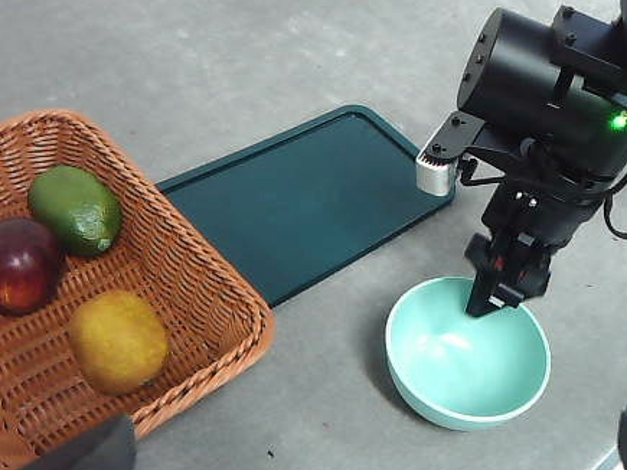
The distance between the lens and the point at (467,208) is 0.62 m.
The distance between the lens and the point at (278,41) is 0.78 m.
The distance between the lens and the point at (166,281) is 0.51 m.
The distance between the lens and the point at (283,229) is 0.58 m.
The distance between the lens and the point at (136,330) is 0.44 m.
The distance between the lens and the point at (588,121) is 0.37 m.
